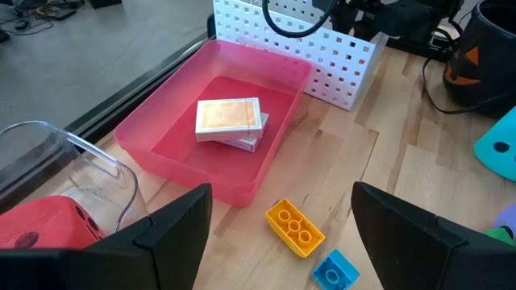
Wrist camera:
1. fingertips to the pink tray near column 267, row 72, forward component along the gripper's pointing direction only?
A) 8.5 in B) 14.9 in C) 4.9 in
B) 14.9 in
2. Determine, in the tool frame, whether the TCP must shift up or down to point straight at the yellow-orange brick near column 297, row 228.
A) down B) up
A) down
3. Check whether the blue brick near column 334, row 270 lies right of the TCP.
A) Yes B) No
A) Yes
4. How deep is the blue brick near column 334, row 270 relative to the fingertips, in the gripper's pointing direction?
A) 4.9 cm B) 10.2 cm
B) 10.2 cm
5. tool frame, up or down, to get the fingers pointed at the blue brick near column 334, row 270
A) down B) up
A) down
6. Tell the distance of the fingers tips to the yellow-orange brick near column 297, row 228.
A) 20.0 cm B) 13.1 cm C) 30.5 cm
A) 20.0 cm
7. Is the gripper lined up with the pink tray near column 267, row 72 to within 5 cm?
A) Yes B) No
A) Yes
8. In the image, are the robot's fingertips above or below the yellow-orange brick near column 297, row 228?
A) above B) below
A) above
